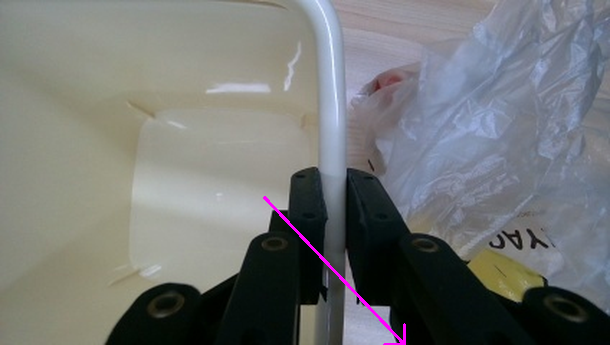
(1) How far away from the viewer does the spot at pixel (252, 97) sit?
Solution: 0.237 meters
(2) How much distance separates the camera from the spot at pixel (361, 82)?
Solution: 0.262 meters
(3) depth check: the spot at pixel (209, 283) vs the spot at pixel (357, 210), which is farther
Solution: The spot at pixel (209, 283)
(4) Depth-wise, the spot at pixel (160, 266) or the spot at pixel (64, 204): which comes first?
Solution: The spot at pixel (64, 204)
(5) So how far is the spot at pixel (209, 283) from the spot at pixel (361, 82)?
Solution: 0.206 meters
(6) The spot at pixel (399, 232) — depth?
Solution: 0.074 meters
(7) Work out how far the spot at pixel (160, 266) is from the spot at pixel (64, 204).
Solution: 0.086 meters
